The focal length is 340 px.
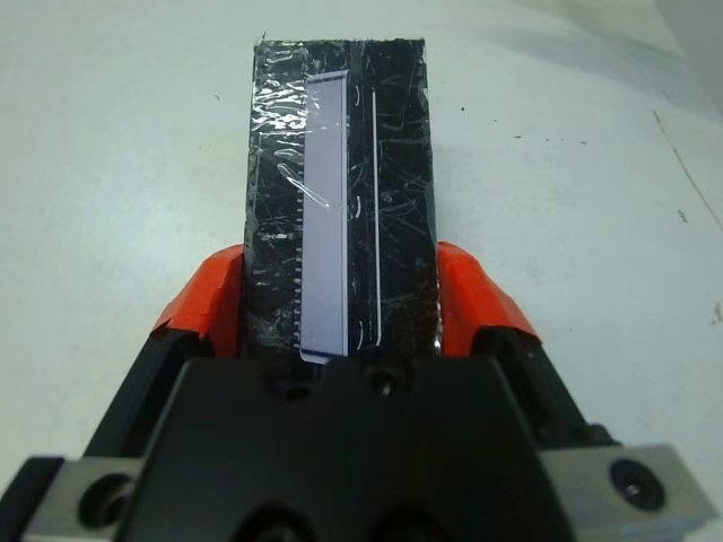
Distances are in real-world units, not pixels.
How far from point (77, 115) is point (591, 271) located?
249 mm

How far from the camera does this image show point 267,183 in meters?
0.114

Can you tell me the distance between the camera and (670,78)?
0.221 meters

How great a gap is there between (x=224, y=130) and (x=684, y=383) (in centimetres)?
23.3

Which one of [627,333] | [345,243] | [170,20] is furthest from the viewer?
[170,20]

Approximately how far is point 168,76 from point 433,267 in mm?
171

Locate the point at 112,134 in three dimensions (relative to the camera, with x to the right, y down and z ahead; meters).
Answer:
(-0.104, -0.069, 0.155)

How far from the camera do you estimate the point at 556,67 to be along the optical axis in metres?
0.218

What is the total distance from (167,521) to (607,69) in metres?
0.319

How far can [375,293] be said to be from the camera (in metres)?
0.104

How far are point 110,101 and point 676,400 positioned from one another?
284 millimetres

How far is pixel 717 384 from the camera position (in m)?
0.139

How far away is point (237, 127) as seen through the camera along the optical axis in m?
0.168

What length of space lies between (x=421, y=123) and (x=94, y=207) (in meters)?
0.132

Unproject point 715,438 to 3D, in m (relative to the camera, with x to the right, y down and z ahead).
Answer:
(0.151, 0.062, 0.129)

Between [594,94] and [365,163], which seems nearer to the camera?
[365,163]

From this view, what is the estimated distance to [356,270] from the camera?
10.6 cm

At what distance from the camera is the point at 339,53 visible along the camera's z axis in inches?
4.85

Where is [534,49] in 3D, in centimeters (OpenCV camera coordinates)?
(13.0, -15.7, 22.4)

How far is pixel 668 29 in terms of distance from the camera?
0.791 feet

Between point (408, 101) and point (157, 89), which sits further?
point (157, 89)

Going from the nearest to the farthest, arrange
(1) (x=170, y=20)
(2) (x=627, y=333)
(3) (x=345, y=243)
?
(3) (x=345, y=243)
(2) (x=627, y=333)
(1) (x=170, y=20)

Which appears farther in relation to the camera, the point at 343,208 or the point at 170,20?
the point at 170,20
